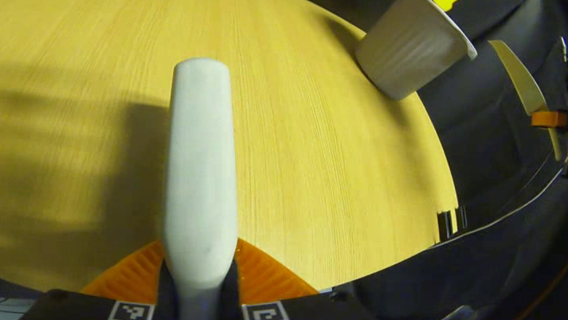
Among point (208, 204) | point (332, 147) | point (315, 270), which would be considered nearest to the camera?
point (208, 204)

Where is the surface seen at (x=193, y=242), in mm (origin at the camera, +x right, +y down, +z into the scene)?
(-37, 43, 103)

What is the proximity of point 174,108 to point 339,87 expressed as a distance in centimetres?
36.6

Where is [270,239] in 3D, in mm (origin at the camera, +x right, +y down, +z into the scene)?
(-8, 84, 230)

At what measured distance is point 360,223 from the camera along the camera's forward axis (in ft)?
1.028

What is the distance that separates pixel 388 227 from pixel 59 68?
469 millimetres

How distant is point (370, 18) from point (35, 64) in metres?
0.882

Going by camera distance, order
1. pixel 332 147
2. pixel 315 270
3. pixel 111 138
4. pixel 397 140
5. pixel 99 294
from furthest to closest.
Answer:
pixel 397 140 > pixel 332 147 > pixel 315 270 > pixel 111 138 > pixel 99 294

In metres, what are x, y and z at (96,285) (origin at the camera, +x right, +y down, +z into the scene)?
(-0.070, 0.065, 0.074)

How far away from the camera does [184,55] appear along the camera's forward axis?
0.857 ft

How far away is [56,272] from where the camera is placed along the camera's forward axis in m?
0.109

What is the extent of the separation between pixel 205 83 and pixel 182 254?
0.343ft

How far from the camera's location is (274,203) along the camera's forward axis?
24.8 centimetres

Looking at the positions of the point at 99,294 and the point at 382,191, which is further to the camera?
the point at 382,191

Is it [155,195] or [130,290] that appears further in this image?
[155,195]

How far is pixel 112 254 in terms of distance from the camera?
142 mm

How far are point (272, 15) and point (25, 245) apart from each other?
1.834 feet

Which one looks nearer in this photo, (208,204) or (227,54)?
(208,204)

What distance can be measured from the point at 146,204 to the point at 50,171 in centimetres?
8.3

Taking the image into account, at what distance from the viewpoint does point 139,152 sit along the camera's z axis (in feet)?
0.607

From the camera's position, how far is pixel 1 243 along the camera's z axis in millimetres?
86

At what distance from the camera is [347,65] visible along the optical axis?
508 millimetres

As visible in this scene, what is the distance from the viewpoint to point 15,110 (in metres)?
0.120
